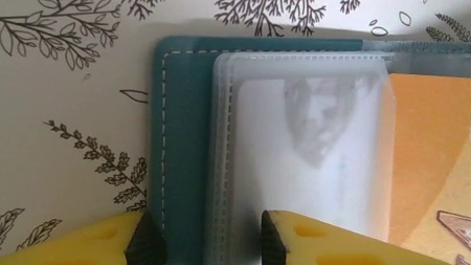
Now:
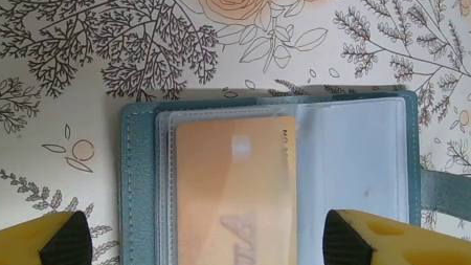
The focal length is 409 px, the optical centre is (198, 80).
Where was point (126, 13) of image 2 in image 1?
out of view
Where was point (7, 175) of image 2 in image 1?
[70, 133]
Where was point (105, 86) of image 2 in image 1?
[213, 6]
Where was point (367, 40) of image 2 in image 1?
out of view
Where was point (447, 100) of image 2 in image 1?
out of view
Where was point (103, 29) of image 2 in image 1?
out of view
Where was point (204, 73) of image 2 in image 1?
out of view
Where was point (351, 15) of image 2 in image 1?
out of view
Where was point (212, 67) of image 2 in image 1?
out of view
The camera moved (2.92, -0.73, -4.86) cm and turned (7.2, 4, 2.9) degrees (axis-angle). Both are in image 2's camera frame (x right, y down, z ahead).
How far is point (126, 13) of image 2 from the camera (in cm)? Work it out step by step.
In image 1: out of view, so can't triangulate
Estimated depth ≈ 14.8 cm
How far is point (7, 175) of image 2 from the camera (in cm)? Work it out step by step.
In image 1: (70, 133)
Lens distortion: small
Without the rotation = (70, 133) rotated by (-7.2, -4, -2.9) degrees = (38, 196)
Disparity in x = 38 - 7 = 31 px
Pixels from centre = 38 - 198 = -160 px
Depth = (focal length · move right - pixels from centre · move ahead) / disparity = (409 · 2.92 - (-160) · (-4.86)) / 31 = (1194.28 - 777.6) / 31 = 416.68 / 31 = 13.4 cm
